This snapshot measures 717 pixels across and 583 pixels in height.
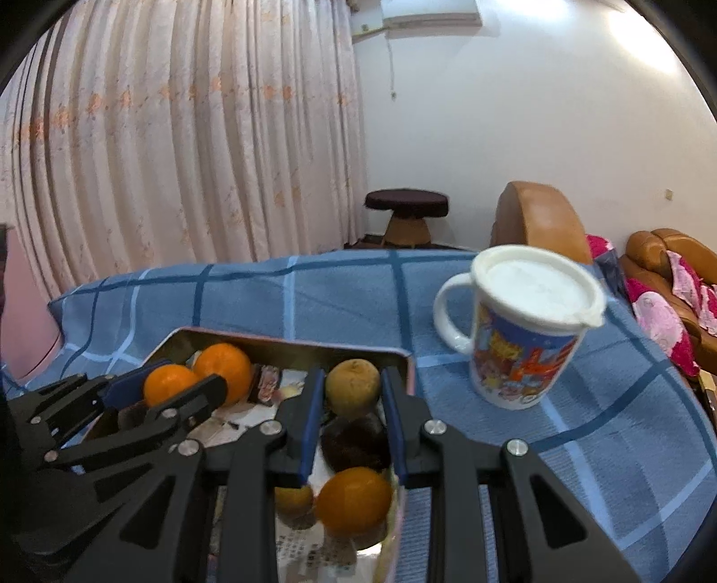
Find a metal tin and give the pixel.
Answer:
[407,371]

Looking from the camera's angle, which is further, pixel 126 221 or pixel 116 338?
pixel 126 221

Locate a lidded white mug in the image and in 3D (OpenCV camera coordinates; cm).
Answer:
[524,332], at (9.8, 1.4, 13.1)

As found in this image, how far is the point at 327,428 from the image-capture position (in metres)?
0.15

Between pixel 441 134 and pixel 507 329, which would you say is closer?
pixel 507 329

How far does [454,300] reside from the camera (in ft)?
0.77

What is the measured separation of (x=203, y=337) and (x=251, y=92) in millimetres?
1524

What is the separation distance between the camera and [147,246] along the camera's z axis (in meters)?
0.93

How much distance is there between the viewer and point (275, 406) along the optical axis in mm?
193

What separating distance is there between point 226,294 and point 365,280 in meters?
0.14

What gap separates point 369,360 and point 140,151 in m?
1.29

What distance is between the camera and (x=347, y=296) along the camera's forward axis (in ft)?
0.83

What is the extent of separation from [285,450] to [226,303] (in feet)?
0.72

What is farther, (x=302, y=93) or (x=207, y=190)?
(x=302, y=93)

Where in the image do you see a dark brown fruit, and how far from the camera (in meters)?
[356,441], 0.137 meters

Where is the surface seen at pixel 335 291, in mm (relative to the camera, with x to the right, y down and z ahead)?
(-13, -14, 254)

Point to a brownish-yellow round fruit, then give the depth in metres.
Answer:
[353, 387], 0.110 metres

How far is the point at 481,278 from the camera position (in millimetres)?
154

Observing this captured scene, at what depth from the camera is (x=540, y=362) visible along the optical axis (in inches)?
5.33

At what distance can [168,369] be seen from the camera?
123 mm

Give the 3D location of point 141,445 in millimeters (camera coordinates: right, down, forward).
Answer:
(-79, 53, 72)
